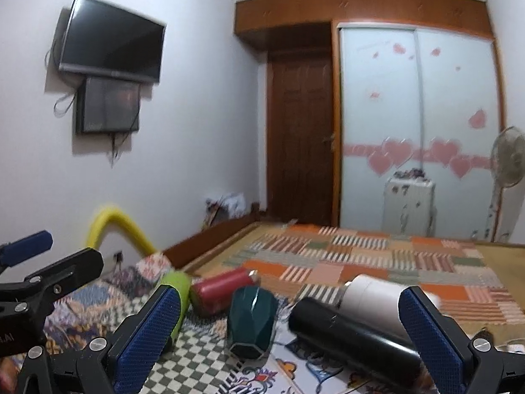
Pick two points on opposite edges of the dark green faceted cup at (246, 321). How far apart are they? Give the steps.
Real size ≈ 6.0 cm
Edge pixels: (227, 318), (274, 327)
Size in pixels = √((274 - 227)² + (327 - 318)²) = 48 px
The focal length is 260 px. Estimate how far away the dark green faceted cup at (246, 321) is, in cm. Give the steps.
Distance = focal length × real size / size in pixels = 260 × 6.0 / 48 = 32.5 cm
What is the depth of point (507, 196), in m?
1.62
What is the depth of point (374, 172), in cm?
215.7
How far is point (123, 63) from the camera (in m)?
0.99
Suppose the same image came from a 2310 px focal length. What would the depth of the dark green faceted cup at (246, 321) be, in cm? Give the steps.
Distance = focal length × real size / size in pixels = 2310 × 6.0 / 48 = 288.8 cm
